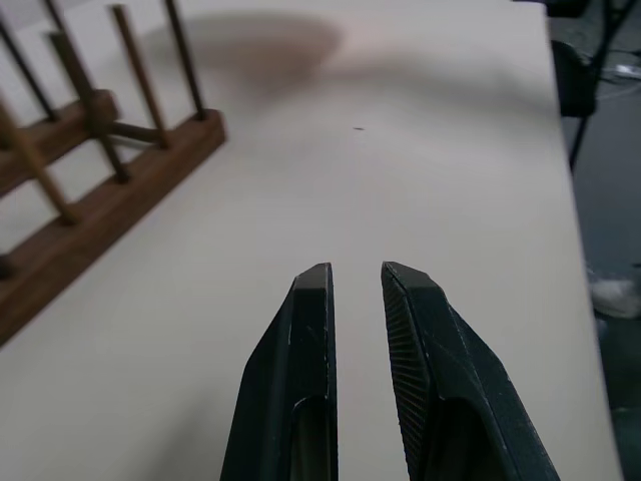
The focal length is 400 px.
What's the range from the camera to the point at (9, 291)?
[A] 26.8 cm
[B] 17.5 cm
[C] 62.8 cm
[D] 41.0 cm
[B] 17.5 cm
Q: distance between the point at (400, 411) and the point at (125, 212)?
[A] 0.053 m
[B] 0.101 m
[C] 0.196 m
[C] 0.196 m
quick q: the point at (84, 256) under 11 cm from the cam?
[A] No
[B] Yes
[A] No
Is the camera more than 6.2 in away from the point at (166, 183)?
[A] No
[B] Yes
[B] Yes
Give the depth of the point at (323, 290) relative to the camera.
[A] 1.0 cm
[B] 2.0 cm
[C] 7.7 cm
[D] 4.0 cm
[C] 7.7 cm
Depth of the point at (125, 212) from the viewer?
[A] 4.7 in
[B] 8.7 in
[B] 8.7 in
